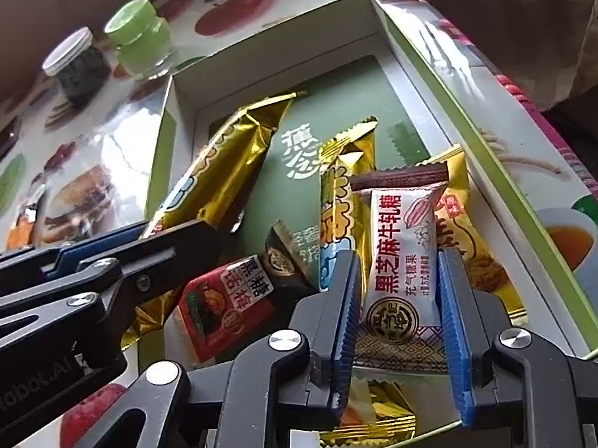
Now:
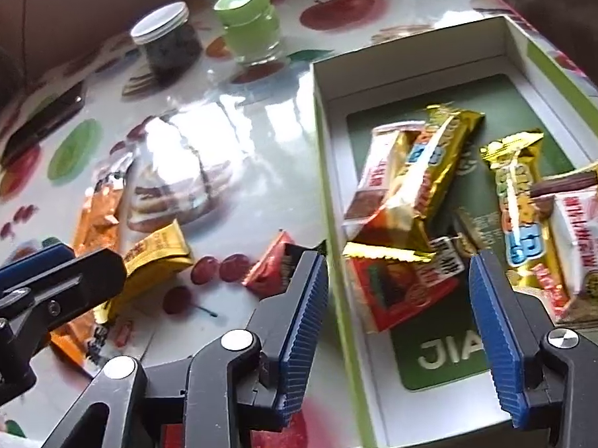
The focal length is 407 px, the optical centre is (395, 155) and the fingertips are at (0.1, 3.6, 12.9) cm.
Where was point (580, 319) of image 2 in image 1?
[367, 355]
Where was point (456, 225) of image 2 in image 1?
[272, 240]
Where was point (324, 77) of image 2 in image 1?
[184, 86]
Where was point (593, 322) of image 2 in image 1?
[384, 362]
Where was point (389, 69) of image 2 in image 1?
[252, 66]
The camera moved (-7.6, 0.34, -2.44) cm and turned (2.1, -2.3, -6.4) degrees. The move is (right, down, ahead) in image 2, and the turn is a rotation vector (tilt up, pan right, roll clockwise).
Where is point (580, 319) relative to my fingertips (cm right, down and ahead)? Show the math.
In image 1: (367, 355)
Lens distortion: too large to triangulate
Depth by eye ≈ 13.0 cm
Right of the camera ≈ 6.8 cm
Down from the camera ≈ 6.0 cm
Offset = (right, down, depth) − fingertips = (6.8, 6.0, 13.0) − (0.1, 3.6, 12.9) = (6.7, 2.4, 0.1) cm
Would closing now pinch that exact spot? no
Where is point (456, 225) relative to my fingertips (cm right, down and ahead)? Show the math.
In image 1: (272, 240)
Lens distortion: small
Corrected for the turn = (272, 240) rotated by (-2.1, 2.3, 6.4) degrees = (279, 241)
Parallax in x = 279 − 456 = -177 px
Pixels from centre = 279 − 395 = -116 px
Depth = (focal length × move right − pixels from centre × move ahead) ÷ parallax = (407 × (-7.6) − (-116) × (-2.44)) ÷ (-177) = (-3093.2 − 283.04) ÷ (-177) = -3376.24 ÷ (-177) = 19.1 cm
Right of the camera = (x − centre x) × depth ÷ focal length = (456 − 395) × 19.1 ÷ 407 = 2.9 cm
Down from the camera = (y − centre y) × depth ÷ focal length = (225 − 155) × 19.1 ÷ 407 = 3.3 cm
Offset = (right, down, depth) − fingertips = (2.9, 3.3, 19.1) − (0.1, 3.6, 12.9) = (2.8, -0.3, 6.2) cm
Would closing now pinch that exact spot? no
